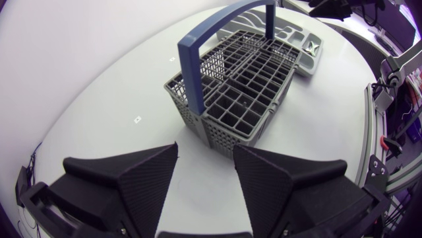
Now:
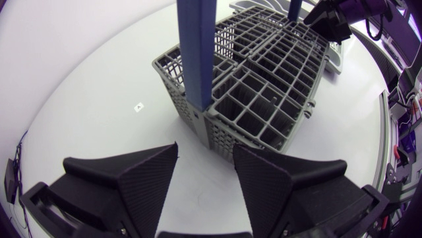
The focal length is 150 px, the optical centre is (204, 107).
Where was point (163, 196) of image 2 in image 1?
on the gripper
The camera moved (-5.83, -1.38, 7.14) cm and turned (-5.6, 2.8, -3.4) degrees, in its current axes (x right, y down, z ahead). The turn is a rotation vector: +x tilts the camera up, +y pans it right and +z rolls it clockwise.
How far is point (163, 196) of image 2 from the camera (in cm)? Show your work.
Match in image 1: it moves with the camera, so can't triangulate
Estimated depth ≈ 8.1 cm
